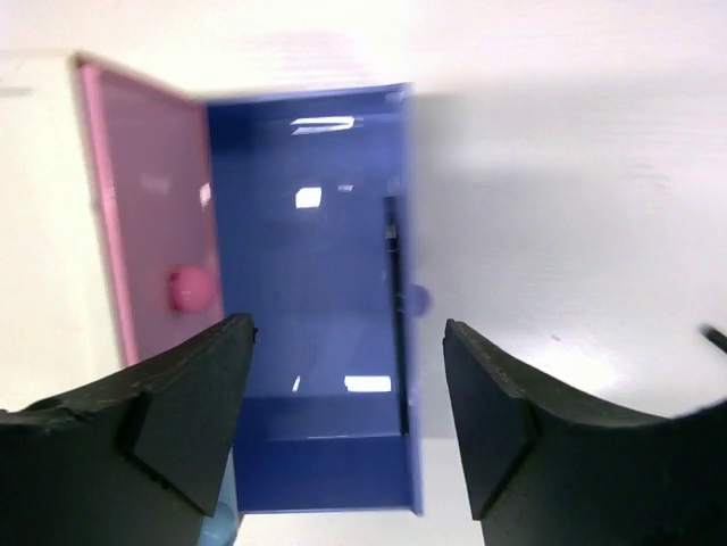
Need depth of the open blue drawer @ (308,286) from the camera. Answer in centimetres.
The depth of the open blue drawer @ (308,286) is 29.9 cm.
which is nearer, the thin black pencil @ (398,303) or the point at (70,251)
Comparing the thin black pencil @ (398,303) and the point at (70,251), the smaller distance from the camera belongs to the point at (70,251).
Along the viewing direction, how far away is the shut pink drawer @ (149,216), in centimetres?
In this image, the depth of the shut pink drawer @ (149,216) is roughly 15.9 cm.
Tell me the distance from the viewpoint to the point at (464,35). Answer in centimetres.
Looking through the camera, the point at (464,35) is about 26.2 cm away.
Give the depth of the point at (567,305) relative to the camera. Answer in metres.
The range from the camera to the point at (567,305) is 0.294 m.
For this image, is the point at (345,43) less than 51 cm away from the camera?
Yes
